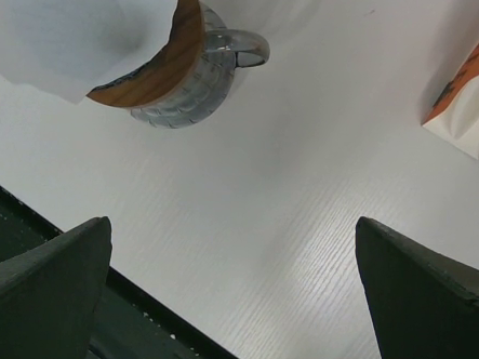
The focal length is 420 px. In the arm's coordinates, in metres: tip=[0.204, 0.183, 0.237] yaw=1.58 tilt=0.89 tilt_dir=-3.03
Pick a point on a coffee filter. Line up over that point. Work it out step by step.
Coffee filter: pixel (69, 3)
Where the gripper would land: (267, 196)
Gap right in the picture ≈ -0.106 m
Gap up in the picture ≈ 0.119 m
Picture right, in the arm's axes = (cos(yaw), sin(yaw)) = (cos(1.58), sin(1.58)) = (-0.009, 1.000)
Picture up, in the arm's axes = (-sin(yaw), cos(yaw)) = (-1.000, -0.009)
Move = gap right × picture right + gap up × picture up = -0.106 × (-0.009, 1.000) + 0.119 × (-1.000, -0.009) = (-0.118, -0.107) m
Target = tip + move = (0.204, 0.183) + (-0.118, -0.107) = (0.086, 0.076) m
Length of the move = √((-0.118)² + (-0.107)²) = 0.159 m
Already lined up (within 0.02 m)? 0.159 ≥ 0.02, so no
